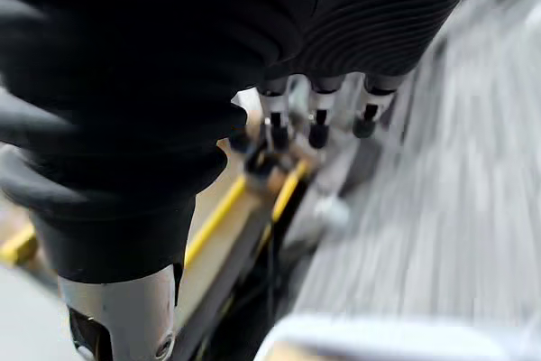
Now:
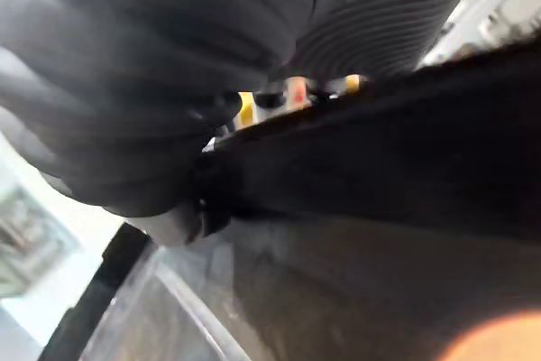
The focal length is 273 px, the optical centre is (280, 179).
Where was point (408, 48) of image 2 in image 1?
on the gripper
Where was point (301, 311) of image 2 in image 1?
out of view
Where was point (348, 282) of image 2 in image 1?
out of view
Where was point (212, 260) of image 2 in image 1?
out of view
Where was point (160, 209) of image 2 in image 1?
on the gripper
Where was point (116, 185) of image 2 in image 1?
on the gripper
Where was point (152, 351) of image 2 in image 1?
out of view
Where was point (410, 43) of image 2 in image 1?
on the gripper
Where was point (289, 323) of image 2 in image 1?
out of view
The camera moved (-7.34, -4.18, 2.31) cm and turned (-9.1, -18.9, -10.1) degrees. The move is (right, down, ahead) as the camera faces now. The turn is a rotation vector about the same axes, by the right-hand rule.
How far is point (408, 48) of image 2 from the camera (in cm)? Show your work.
Same point in image 1: it moves with the camera, so can't triangulate
Depth: about 9.6 cm
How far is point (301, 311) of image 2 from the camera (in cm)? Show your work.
Same point in image 1: out of view, so can't triangulate
Depth: about 7.7 cm
